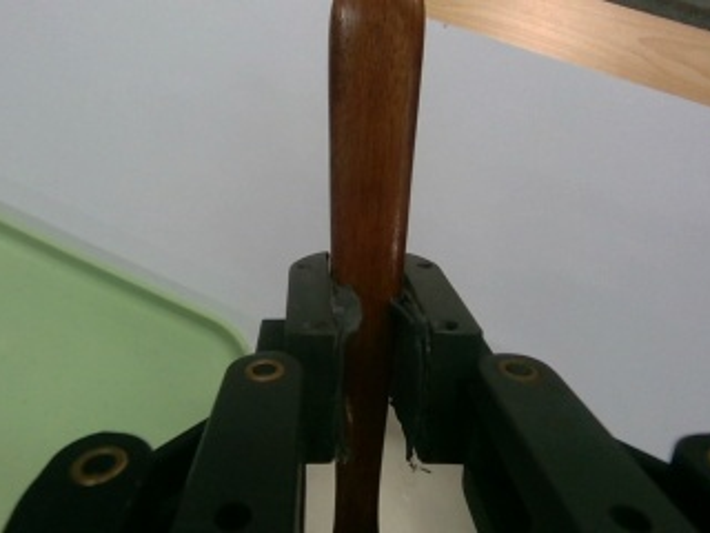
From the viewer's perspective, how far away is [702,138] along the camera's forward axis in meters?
0.295

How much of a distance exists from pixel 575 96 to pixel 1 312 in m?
0.334

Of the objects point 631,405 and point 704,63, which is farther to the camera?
point 704,63

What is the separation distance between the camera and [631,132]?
0.957 feet

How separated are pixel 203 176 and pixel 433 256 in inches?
5.09

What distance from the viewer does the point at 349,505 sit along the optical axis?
0.330 ft

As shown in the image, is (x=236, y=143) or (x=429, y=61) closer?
(x=236, y=143)

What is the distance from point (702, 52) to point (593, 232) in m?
0.196

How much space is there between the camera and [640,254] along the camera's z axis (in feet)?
0.854

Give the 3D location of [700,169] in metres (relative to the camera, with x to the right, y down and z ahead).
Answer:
(0.194, -0.055, 0.286)

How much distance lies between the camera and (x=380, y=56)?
70 mm

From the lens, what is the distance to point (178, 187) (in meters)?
0.251

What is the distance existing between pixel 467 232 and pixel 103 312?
0.184 metres

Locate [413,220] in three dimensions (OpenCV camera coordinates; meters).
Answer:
(0.030, -0.024, 0.256)

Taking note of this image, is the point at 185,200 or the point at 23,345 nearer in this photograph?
the point at 23,345

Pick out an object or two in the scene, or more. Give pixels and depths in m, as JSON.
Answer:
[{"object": "smooth dark wooden handle", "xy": [373, 134], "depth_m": 0.074}]

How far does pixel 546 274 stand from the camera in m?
0.251

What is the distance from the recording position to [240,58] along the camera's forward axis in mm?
291
